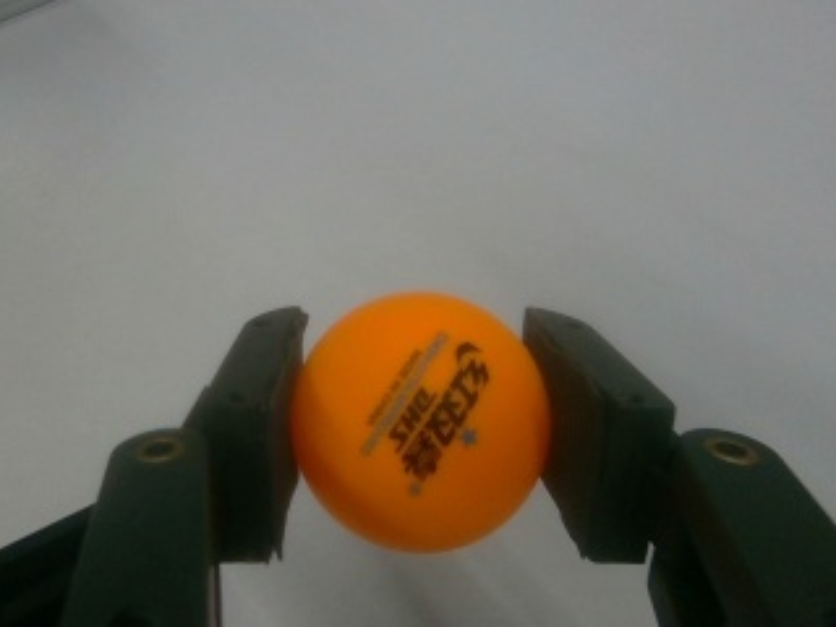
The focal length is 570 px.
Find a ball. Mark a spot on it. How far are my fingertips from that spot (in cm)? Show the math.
Where the fingertips would meet: at (407, 346), depth ≈ 11.2 cm
Ball: at (419, 406), depth ≈ 7.6 cm
Forward = object depth − fingertip depth = 7.6 − 11.2 = -3.6 cm
Right of the fingertips ≈ -0.1 cm
Down from the fingertips ≈ 0.6 cm
Straight-line distance = √(forward² + right² + down²) = √((-3.6)² + (-0.1)² + 0.6²) = 3.7 cm
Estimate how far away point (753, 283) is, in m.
0.18
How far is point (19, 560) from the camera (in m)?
0.06
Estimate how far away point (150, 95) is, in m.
0.26
